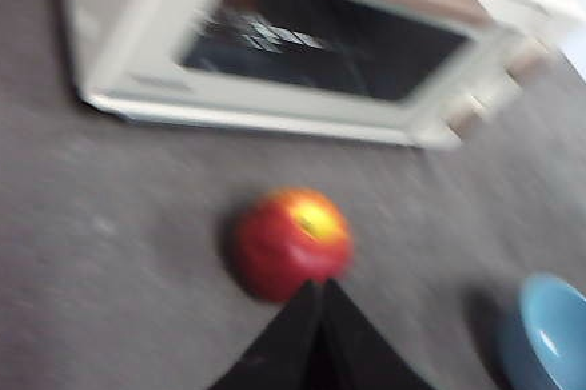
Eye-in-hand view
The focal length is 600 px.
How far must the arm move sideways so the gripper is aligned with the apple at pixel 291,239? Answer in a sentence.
I need to move sideways to line up with the apple at pixel 291,239, and the move is 0.8 inches to the left.
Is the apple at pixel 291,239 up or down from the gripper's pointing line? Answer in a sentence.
To aim directly at the apple at pixel 291,239, the end effector must shift, in its own frame, down.
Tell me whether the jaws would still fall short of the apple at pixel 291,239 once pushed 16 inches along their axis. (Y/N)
N
